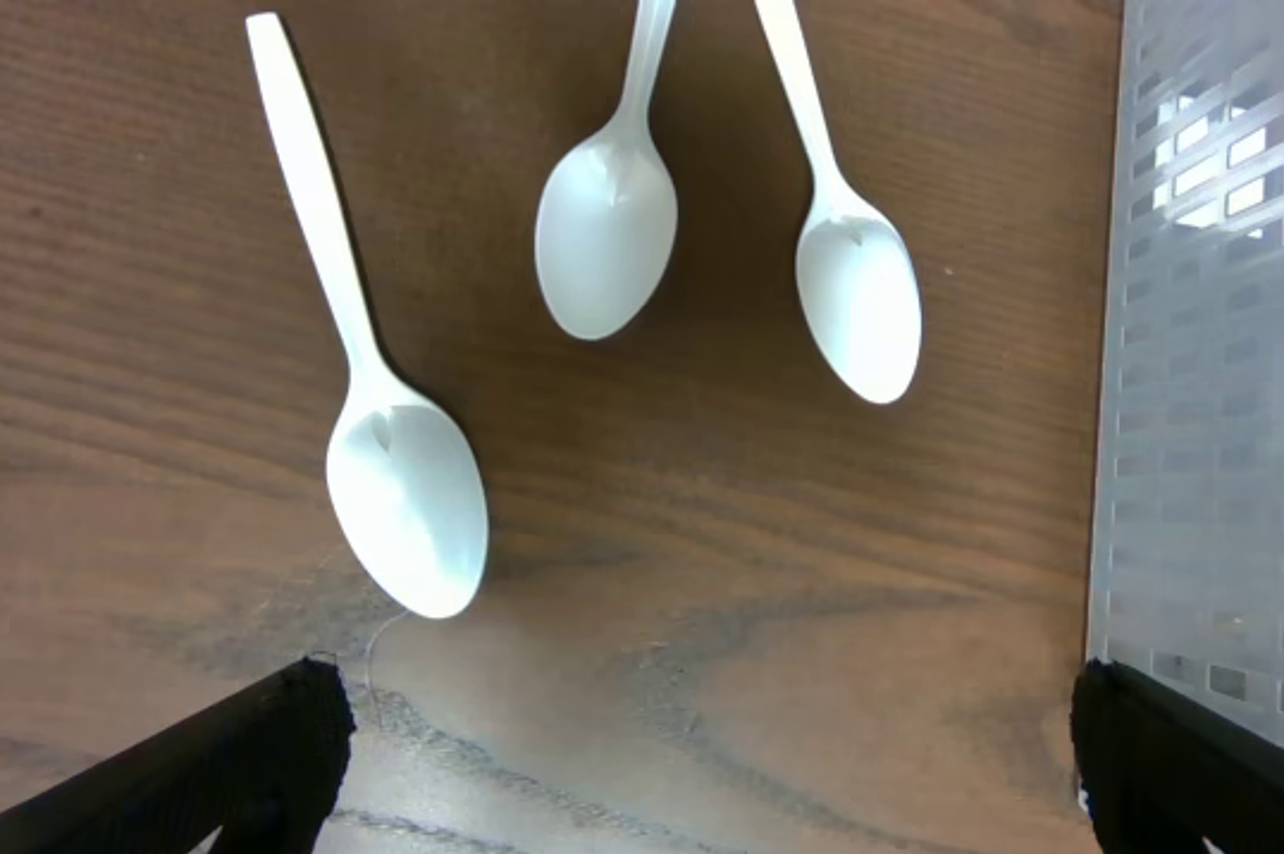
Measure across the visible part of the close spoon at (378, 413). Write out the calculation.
Real size ≈ 14.3 cm
Endpoints: (265, 113), (453, 613)
Size in pixels = √((453 − 265)² + (613 − 113)²) = 534 px
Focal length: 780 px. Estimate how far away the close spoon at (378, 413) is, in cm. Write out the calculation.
Depth = focal length × real size / size in pixels = 780 × 14.3 / 534 = 20.9 cm
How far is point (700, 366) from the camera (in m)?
0.22
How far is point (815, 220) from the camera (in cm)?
23.2
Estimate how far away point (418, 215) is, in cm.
21.2
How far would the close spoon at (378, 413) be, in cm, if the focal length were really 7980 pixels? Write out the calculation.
Depth = focal length × real size / size in pixels = 7980 × 14.3 / 534 = 213.7 cm
